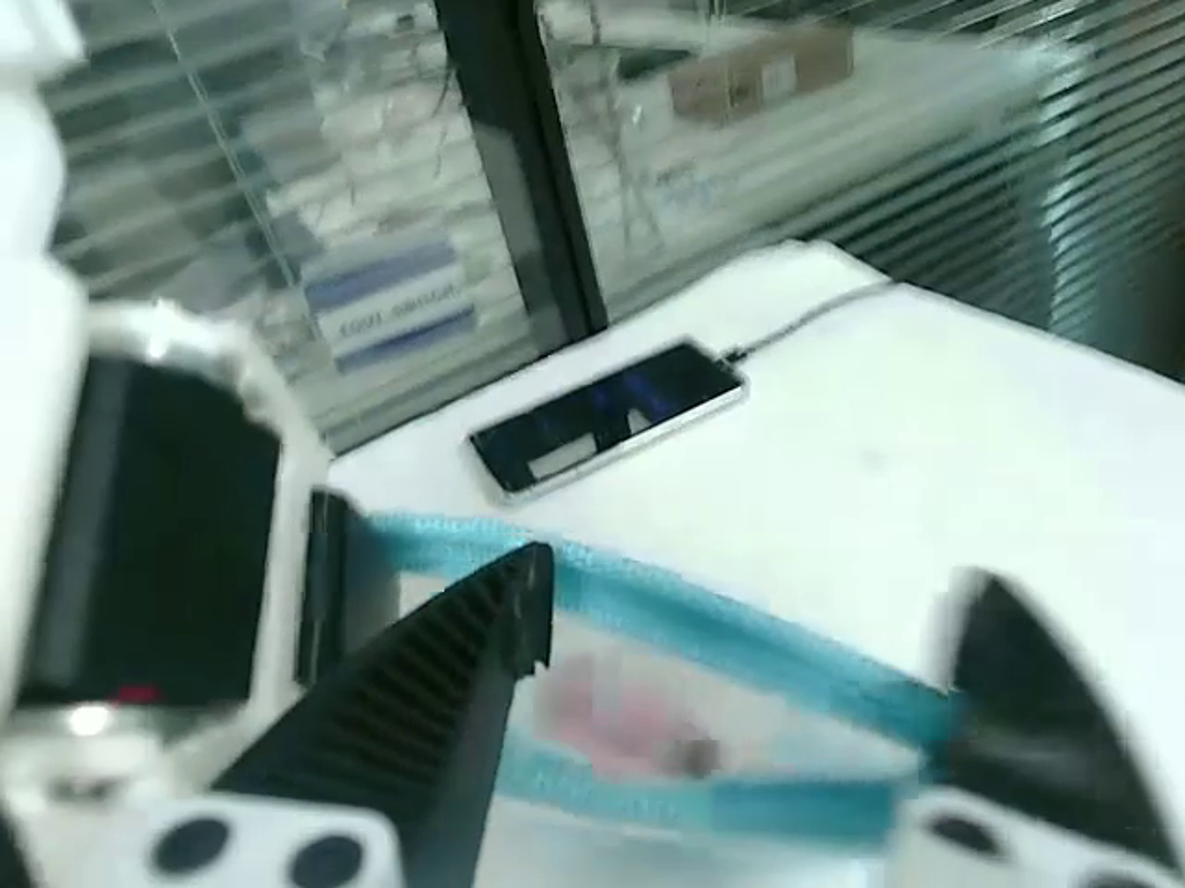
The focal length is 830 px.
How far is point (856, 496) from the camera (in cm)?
42.0
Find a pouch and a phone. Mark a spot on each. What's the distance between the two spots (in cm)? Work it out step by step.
Pouch: pixel (741, 722), depth ≈ 33.6 cm
Phone: pixel (611, 415), depth ≈ 50.9 cm
Gap in the image plane ≈ 14.0 cm
Depth gap = 50.9 - 33.6 = 17.3 cm
Total distance = √(gap in the image plane² + depth gap²) = √(14.0² + 17.3²) = 22.3 cm
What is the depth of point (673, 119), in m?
0.588
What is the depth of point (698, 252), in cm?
64.3
